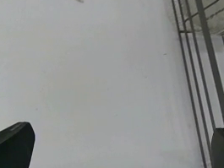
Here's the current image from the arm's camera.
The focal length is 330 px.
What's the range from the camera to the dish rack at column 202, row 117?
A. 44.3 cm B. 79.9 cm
A
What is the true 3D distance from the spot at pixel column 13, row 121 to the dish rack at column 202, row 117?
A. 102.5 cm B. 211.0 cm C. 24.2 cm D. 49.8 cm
C
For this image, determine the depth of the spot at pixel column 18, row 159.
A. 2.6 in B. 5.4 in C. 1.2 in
B
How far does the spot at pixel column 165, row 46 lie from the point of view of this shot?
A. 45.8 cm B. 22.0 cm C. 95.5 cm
A
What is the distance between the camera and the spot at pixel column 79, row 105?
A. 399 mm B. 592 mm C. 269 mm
A
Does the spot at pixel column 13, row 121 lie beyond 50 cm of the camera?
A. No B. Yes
A
